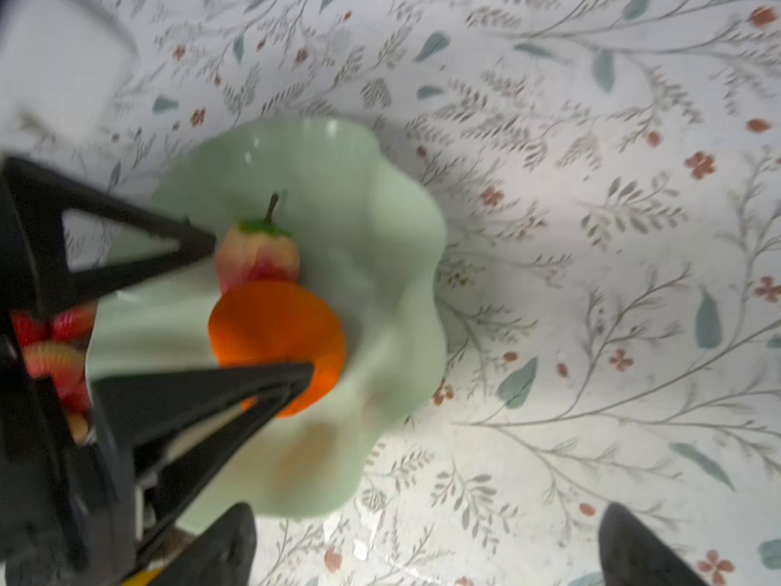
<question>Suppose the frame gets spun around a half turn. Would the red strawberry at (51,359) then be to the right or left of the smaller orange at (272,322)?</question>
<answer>right</answer>
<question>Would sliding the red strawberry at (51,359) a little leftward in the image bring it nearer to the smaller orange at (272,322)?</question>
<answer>no</answer>
